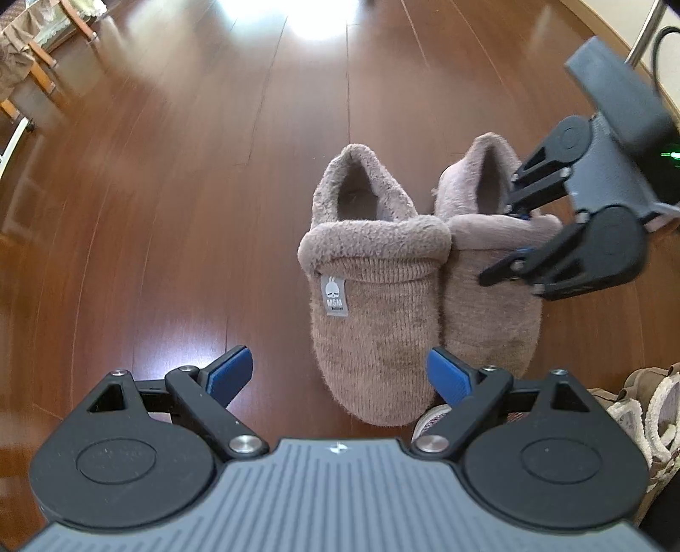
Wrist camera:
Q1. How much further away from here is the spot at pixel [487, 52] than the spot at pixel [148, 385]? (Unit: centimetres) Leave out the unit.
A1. 40.4

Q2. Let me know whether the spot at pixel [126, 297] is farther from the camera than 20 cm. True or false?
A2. True.

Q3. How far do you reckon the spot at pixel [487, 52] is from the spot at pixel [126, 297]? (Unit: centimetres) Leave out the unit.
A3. 79.9

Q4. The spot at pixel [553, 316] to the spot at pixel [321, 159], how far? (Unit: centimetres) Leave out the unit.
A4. 37.1

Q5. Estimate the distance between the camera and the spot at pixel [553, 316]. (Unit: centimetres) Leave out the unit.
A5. 33.3

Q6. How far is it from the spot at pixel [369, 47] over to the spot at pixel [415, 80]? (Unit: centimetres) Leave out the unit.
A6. 13.9

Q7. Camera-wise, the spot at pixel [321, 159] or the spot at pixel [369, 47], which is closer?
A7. spot at pixel [321, 159]

